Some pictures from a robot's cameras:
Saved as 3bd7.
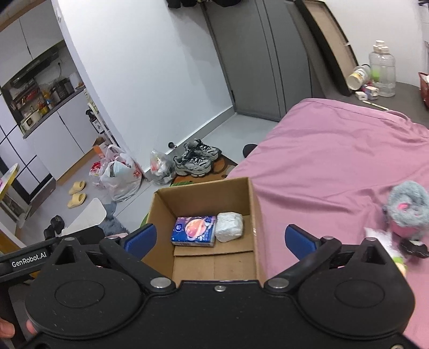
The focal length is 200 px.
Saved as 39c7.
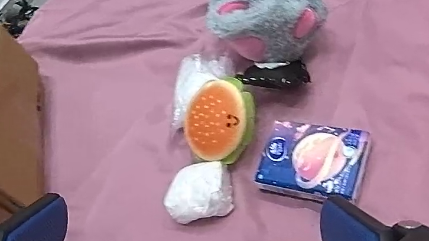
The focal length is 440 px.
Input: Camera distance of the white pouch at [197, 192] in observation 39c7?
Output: Approximately 12 inches
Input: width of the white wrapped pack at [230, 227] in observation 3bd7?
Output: Approximately 2 inches
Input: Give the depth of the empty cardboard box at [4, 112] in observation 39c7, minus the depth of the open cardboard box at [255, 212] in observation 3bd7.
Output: 5 inches
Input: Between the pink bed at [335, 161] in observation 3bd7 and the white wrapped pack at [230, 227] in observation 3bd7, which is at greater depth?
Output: The pink bed
